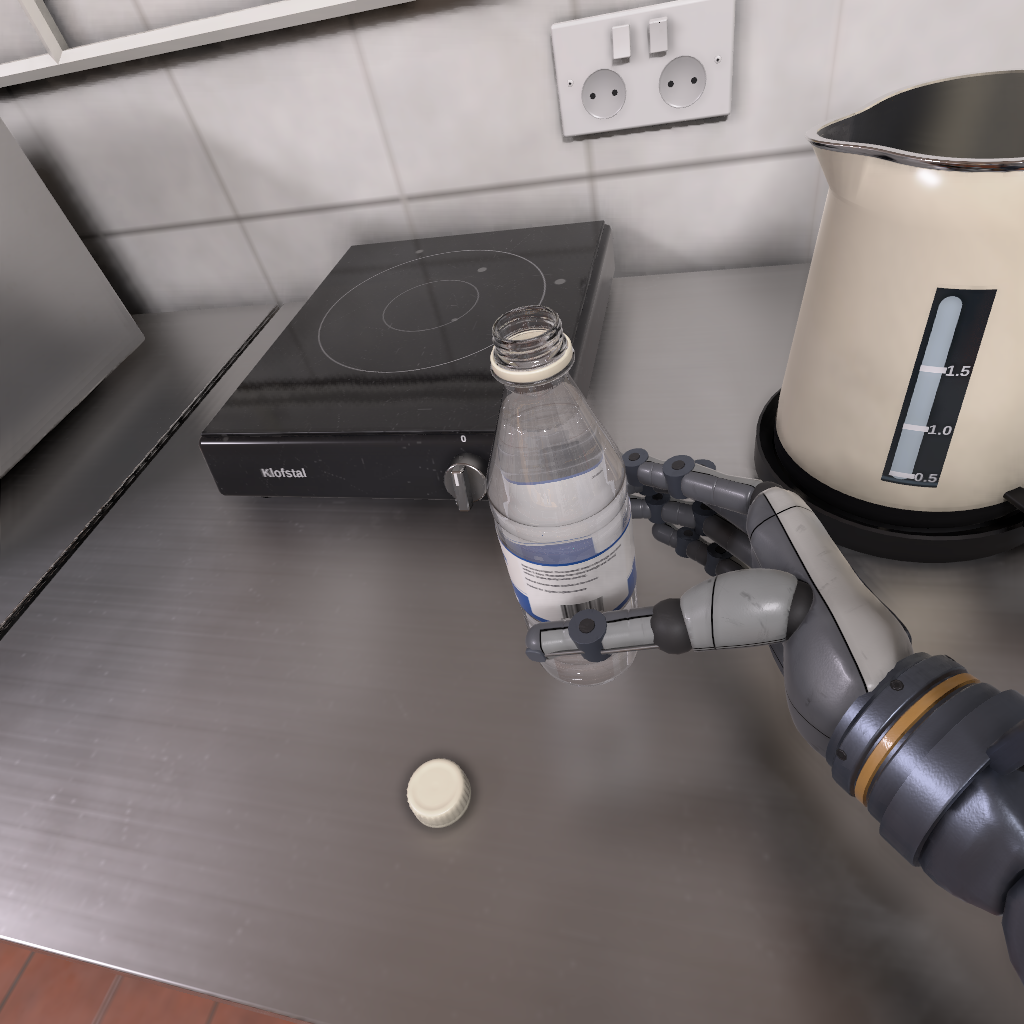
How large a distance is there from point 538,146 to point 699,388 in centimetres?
28.9

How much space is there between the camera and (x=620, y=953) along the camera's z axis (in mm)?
282

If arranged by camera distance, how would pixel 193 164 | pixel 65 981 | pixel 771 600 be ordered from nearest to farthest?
pixel 771 600, pixel 193 164, pixel 65 981

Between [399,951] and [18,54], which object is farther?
[18,54]

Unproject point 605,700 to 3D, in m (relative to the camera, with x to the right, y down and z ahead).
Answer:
(0.052, 0.104, 0.365)

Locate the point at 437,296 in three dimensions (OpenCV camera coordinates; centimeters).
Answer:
(-6.7, -19.5, 59.9)

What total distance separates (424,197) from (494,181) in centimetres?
7.8

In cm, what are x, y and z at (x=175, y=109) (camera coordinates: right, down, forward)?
(-34.1, -40.8, 67.0)

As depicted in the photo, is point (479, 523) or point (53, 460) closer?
point (479, 523)

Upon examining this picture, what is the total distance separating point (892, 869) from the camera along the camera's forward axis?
0.935 ft

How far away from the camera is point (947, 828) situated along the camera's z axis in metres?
0.197

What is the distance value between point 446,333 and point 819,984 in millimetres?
475

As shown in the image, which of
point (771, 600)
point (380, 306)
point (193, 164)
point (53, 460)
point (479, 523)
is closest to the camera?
point (771, 600)

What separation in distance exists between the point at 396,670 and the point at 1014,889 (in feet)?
0.999

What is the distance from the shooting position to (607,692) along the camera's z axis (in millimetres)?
368

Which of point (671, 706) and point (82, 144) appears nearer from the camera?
point (671, 706)

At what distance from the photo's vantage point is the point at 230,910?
12.78 inches

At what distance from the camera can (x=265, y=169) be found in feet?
2.286

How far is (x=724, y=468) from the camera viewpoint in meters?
0.471

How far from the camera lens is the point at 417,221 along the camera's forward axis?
2.308 ft

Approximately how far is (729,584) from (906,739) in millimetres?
75

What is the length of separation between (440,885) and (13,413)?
0.606 meters

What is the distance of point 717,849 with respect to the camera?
30.3 cm
